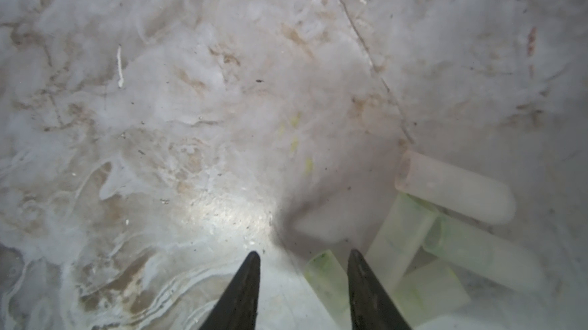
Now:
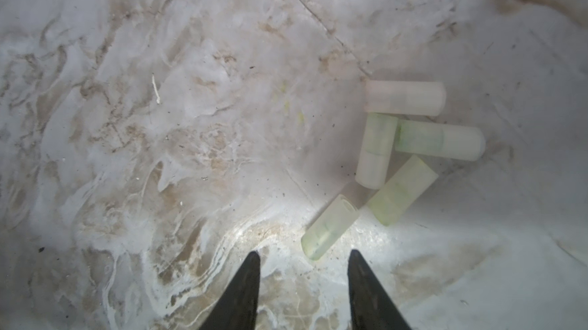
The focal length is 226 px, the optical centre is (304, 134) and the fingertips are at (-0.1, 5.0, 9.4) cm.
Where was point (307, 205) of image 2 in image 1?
[291, 273]
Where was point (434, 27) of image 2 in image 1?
[513, 108]
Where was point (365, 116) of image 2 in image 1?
[395, 192]
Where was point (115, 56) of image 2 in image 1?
[69, 3]
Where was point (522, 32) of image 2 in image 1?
out of view
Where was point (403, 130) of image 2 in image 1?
[443, 231]
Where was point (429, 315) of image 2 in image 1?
out of view
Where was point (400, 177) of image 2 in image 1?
[420, 283]
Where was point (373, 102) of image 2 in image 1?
[413, 183]
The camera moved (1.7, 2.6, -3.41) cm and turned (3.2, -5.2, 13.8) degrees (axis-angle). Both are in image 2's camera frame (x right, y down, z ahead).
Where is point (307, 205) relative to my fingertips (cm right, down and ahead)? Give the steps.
In image 1: (291, 273)
Lens distortion: small
With the camera's turn undone = (291, 273) rotated by (-3.2, 5.2, -13.8) degrees = (348, 288)
Disparity in y = 288 - 205 = 83 px
Pixels from centre = 288 - 134 = 154 px
Depth = (focal length · move down - pixels from centre · move ahead) / disparity = (226 · 2.6 - 154 · (-3.41)) / 83 = (587.6 - (-525.14)) / 83 = 1112.74 / 83 = 13.4 cm
Right of the camera ≈ 0.2 cm
Down from the camera ≈ 4.0 cm
From the fingertips = (right, down, depth) - fingertips = (0.2, 4.0, 13.4) - (-0.1, 5.0, 9.4) = (0.3, -1.0, 4.0) cm
Between the fingers? no
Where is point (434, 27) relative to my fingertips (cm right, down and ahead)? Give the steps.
In image 1: (513, 108)
Lens distortion: small
With the camera's turn undone = (513, 108) rotated by (-3.2, 5.2, -13.8) degrees = (539, 63)
Disparity in x = 539 - 434 = 105 px
Pixels from centre = 539 - 304 = 235 px
Depth = (focal length · move right - pixels from centre · move ahead) / disparity = (226 · 1.7 - 235 · (-3.41)) / 105 = (384.2 - (-801.35)) / 105 = 1185.55 / 105 = 11.3 cm
Right of the camera ≈ 6.6 cm
Down from the camera ≈ -5.0 cm
From the fingertips = (right, down, depth) - fingertips = (6.6, -5.0, 11.3) - (-0.1, 5.0, 9.4) = (6.7, -10.0, 1.9) cm
Between the fingers? no
